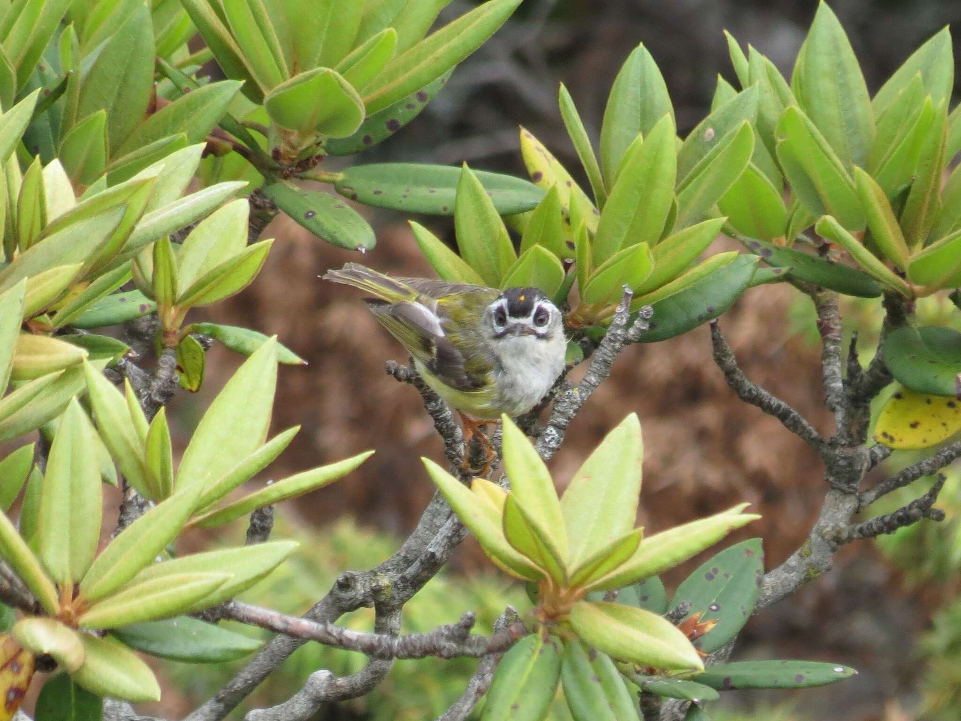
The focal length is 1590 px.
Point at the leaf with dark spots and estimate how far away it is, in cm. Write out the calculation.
Pixel: (772, 674)
Edges: (691, 678), (856, 672)
Size in the image = √((856 - 691)² + (678 - 672)²) = 165 px
True size ≈ 4.7 cm
Depth = focal length · true size / size in the image = 1590 · 4.7 / 165 = 45.3 cm
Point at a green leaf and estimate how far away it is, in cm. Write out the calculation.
Pixel: (431, 189)
Edges: (337, 182), (543, 194)
Size in the image = √((543 - 337)² + (194 - 182)²) = 206 px
True size ≈ 6.6 cm
Depth = focal length · true size / size in the image = 1590 · 6.6 / 206 = 50.9 cm
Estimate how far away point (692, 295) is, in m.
0.49
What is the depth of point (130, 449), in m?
0.40
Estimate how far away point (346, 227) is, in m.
0.49
